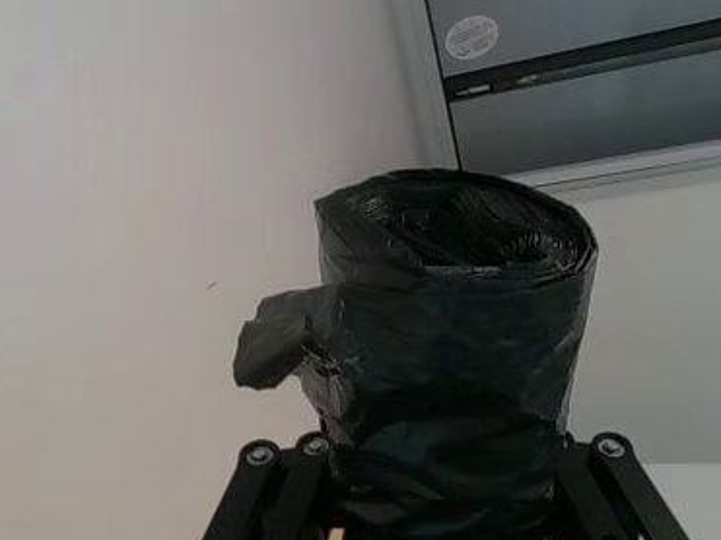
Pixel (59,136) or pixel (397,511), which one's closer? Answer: pixel (397,511)
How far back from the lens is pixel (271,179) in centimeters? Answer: 62.5
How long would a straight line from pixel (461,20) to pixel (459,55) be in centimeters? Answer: 4.4
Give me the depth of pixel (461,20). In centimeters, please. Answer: 100.2
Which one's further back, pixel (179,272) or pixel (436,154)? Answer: pixel (436,154)
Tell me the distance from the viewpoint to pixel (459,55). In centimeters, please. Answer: 101.6
